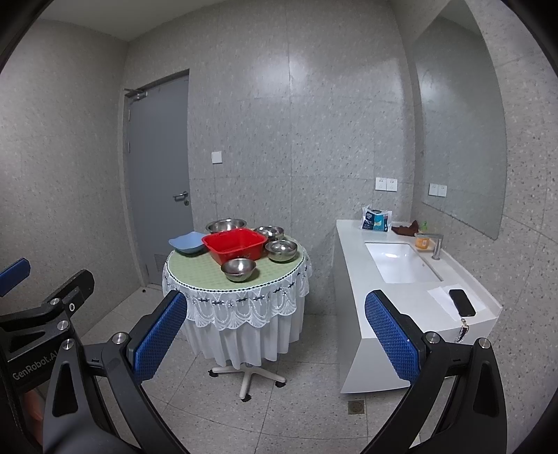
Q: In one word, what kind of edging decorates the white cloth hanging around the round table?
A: Lace
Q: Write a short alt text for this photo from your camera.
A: A grey washroom with a cloth-covered round table of bowls and basins beside a white sink counter.
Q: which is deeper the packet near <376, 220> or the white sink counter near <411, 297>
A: I think the packet.
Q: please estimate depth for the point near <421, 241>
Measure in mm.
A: About 1040 millimetres from the camera.
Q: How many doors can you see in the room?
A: One door
